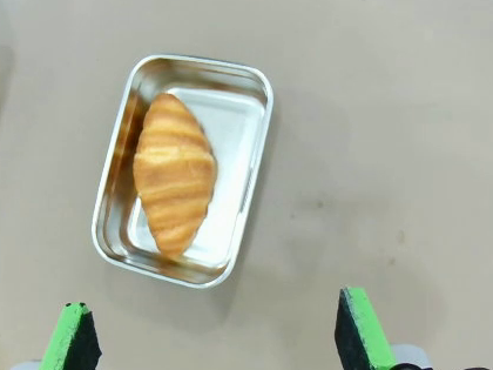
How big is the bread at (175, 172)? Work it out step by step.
True size ≈ 14.1 cm
Opposite edges: (175, 98), (175, 256)
Size in pixels = 256 - 98 = 158 px
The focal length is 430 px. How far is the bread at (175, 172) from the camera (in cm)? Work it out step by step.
Depth = focal length * true size / size in pixels = 430 * 14.1 / 158 = 38.4 cm
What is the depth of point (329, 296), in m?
0.363
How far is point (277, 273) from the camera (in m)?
0.374
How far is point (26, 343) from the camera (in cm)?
43.1
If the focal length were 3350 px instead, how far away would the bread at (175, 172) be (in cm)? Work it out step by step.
Depth = focal length * true size / size in pixels = 3350 * 14.1 / 158 = 299.0 cm
